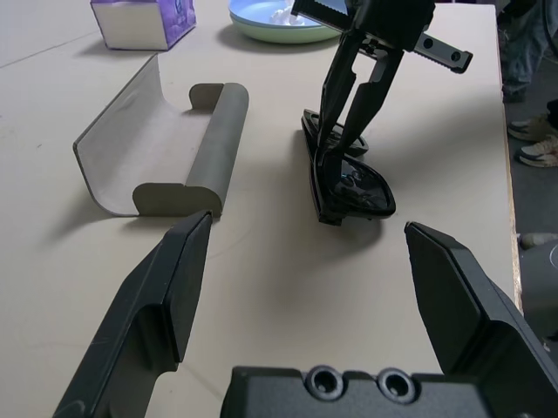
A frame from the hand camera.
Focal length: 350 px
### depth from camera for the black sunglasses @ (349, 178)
Approximately 0.236 meters.

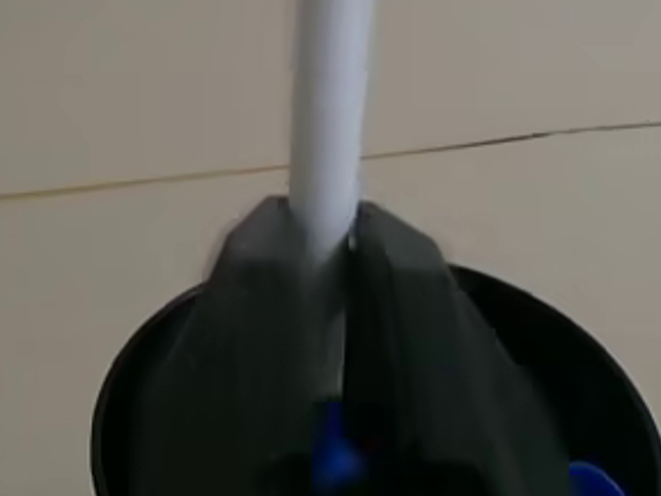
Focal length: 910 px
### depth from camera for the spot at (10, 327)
Approximately 0.316 meters.

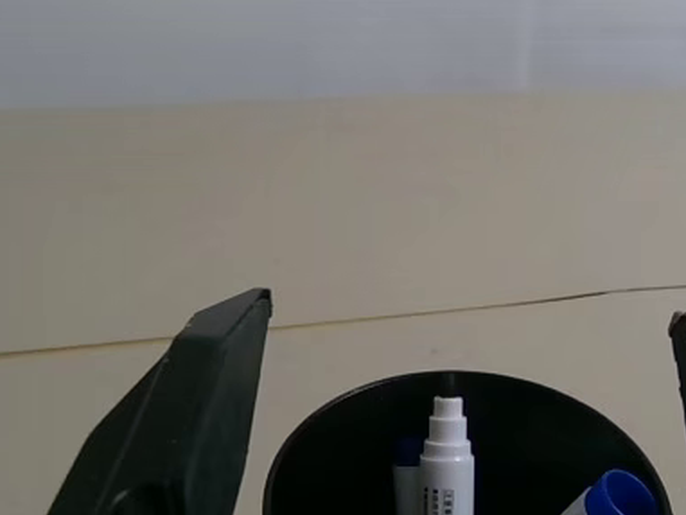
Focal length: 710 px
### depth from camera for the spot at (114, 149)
Approximately 0.722 meters.

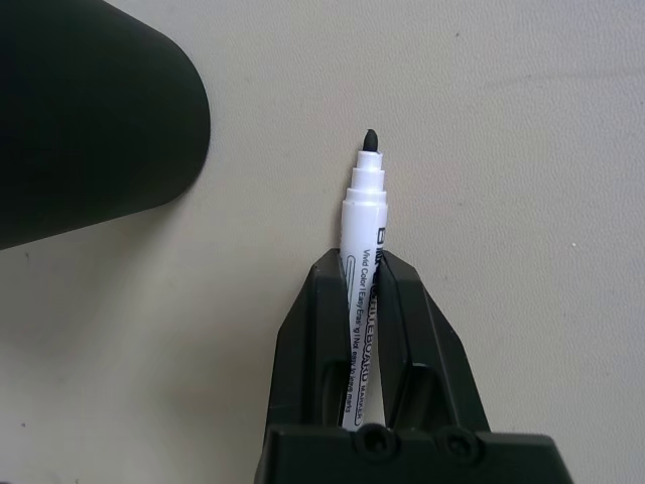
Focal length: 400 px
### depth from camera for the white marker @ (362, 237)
Approximately 0.112 meters.

